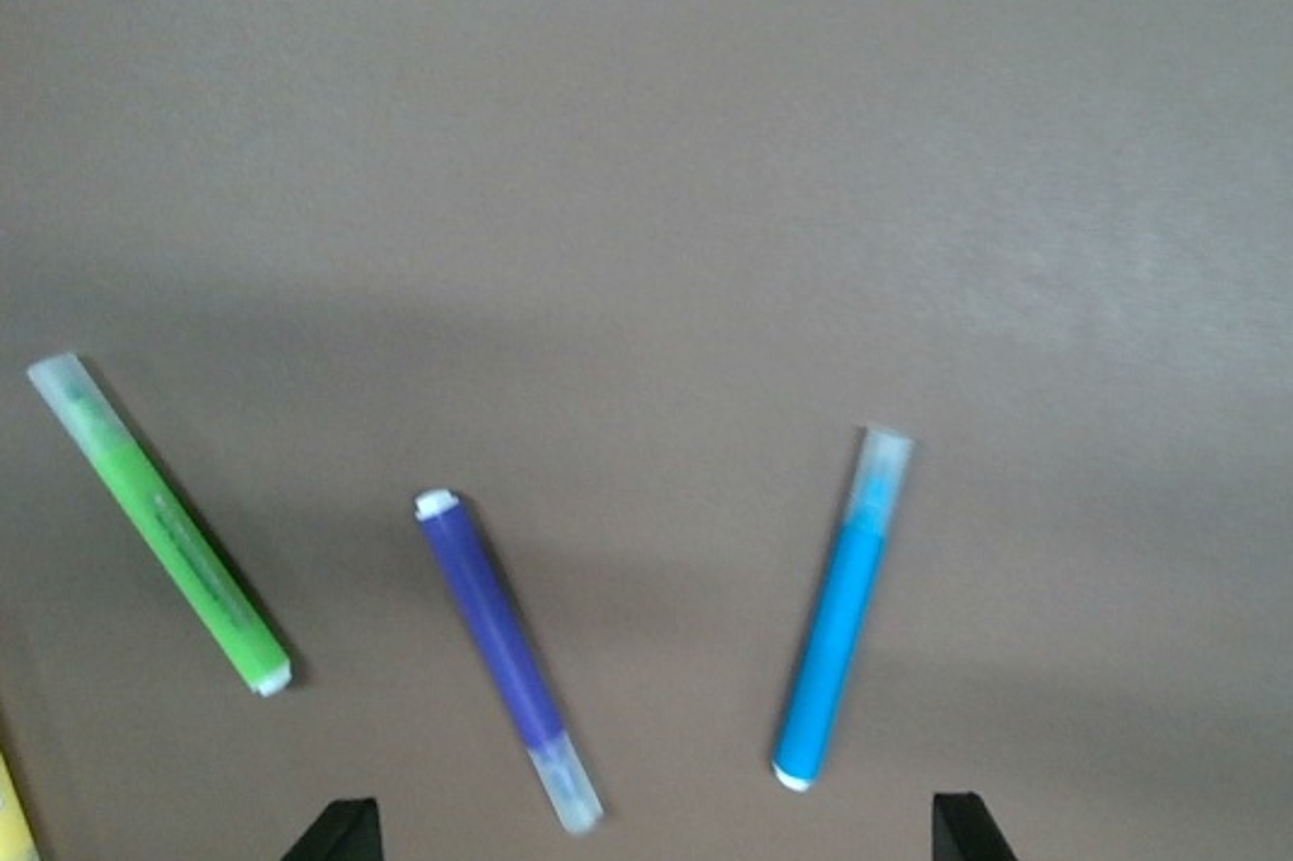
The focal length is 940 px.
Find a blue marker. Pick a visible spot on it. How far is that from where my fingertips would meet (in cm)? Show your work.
Where the fingertips would meet: pixel (658, 811), depth: about 16.4 cm
Blue marker: pixel (835, 616), depth: about 32.2 cm
Forward = object depth - fingertip depth = 32.2 - 16.4 = 15.8 cm
Right of the fingertips: about 5.1 cm
Down from the fingertips: about -1.0 cm
Straight-line distance = sqrt(forward^2 + right^2 + down^2) = sqrt(15.8^2 + 5.1^2 + (-1.0)^2) = 16.6 cm
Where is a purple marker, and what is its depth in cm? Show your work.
Location: (502, 652)
Opposite edges: (432, 494), (588, 826)
Size in pixels = sqrt((588 - 432)^2 + (826 - 494)^2) = 367 px
Actual size: about 13.2 cm
Depth = focal length * actual size / size in pixels = 940 * 13.2 / 367 = 33.8 cm
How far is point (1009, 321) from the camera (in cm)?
31.5
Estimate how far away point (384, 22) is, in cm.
29.4
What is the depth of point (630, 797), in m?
0.345
